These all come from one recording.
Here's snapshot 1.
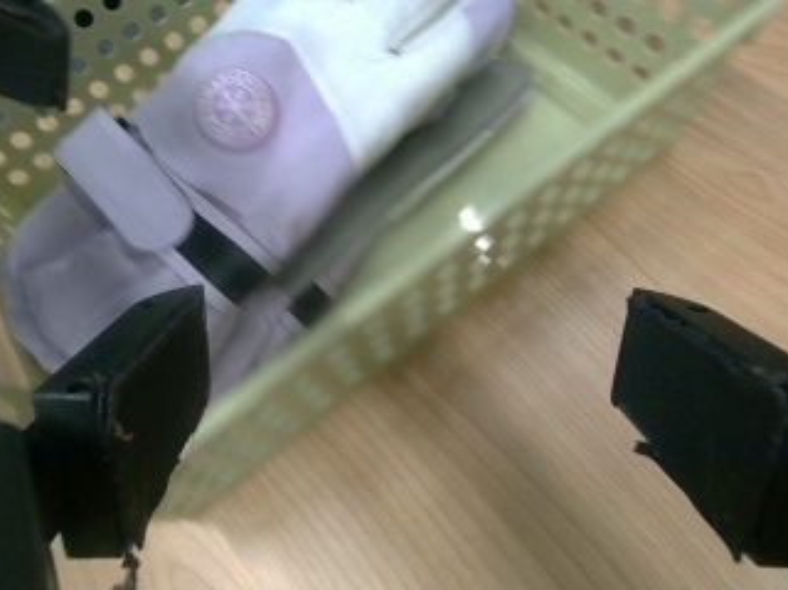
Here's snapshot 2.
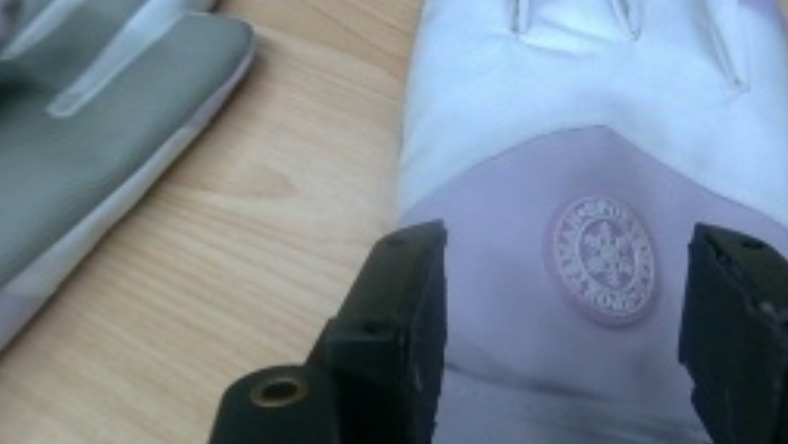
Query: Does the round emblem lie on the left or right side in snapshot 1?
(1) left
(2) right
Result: 1
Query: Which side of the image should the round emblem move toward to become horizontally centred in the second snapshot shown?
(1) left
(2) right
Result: 1
